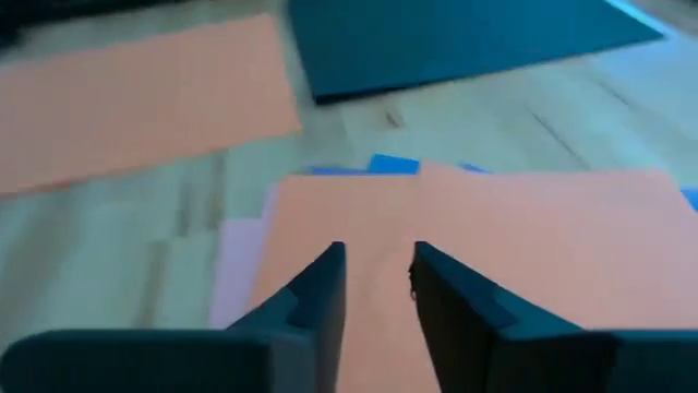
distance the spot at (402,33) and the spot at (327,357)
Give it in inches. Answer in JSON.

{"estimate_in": 12.7}

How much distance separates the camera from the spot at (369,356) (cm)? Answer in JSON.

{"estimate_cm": 14.9}

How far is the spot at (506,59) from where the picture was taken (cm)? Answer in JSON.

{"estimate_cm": 28.5}

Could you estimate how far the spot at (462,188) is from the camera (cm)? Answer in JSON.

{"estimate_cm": 20.3}

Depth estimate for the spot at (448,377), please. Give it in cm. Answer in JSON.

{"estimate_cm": 7.7}

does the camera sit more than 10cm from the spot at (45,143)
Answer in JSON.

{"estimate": true}

